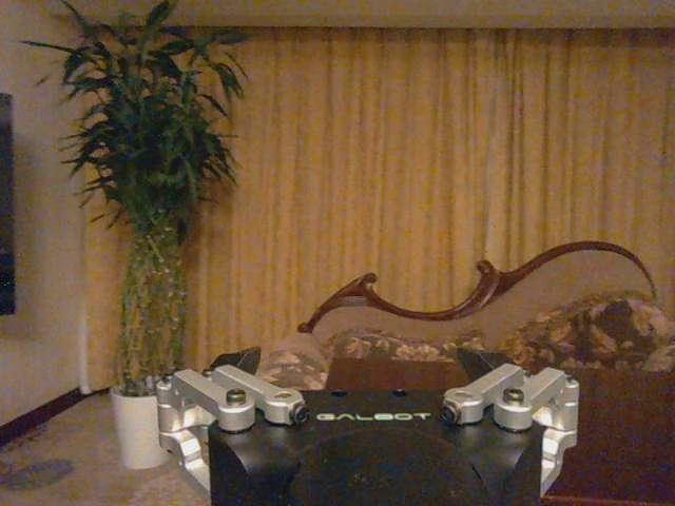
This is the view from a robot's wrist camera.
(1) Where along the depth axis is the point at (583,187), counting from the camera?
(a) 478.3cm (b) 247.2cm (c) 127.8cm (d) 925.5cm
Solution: b
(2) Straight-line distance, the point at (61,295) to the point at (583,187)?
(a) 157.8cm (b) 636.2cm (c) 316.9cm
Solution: c
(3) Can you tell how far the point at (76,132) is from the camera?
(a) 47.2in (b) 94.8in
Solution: b
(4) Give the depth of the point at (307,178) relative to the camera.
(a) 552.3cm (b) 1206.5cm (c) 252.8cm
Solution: c
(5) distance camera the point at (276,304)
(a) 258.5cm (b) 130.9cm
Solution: a
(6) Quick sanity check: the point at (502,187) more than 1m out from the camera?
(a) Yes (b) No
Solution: a
